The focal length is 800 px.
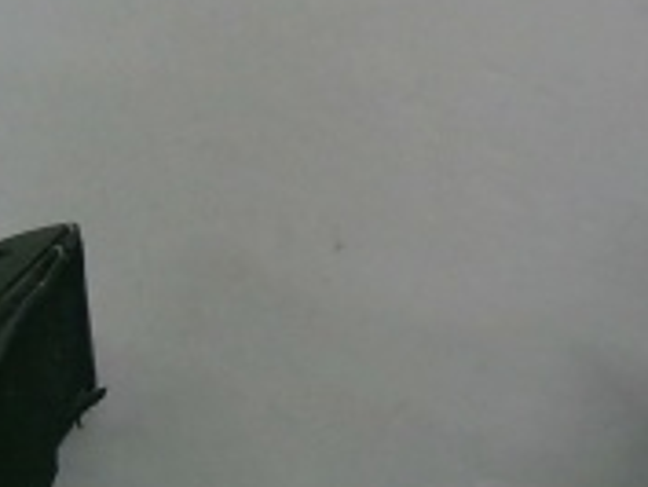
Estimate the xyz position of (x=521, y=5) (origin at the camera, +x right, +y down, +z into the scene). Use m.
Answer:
(0.038, -0.045, 0.149)

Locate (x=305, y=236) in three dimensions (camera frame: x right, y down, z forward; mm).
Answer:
(-3, -1, 125)

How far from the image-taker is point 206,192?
0.13 m

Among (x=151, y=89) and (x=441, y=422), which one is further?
(x=151, y=89)

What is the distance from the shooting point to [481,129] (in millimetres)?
135

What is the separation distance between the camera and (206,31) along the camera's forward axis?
141 millimetres

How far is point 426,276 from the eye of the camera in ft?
0.40

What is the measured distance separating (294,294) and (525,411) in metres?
0.04

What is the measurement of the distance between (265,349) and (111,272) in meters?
0.03

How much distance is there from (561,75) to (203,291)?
0.246 feet

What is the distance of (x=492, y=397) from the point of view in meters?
0.12

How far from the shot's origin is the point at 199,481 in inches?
4.24

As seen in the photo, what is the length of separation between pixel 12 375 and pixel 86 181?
2.29 inches

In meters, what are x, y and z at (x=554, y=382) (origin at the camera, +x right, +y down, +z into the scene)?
(0.034, 0.020, 0.117)

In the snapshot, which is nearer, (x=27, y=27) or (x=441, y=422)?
(x=441, y=422)

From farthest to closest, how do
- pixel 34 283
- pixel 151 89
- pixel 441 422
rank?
pixel 151 89 > pixel 441 422 > pixel 34 283

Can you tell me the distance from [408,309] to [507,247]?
2.0 cm

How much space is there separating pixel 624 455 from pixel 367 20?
0.09 m

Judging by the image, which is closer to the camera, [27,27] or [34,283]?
[34,283]

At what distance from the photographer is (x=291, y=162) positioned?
0.13 metres

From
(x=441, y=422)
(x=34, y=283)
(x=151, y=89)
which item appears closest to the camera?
(x=34, y=283)

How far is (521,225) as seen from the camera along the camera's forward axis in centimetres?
12.8

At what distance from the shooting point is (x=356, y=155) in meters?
0.13
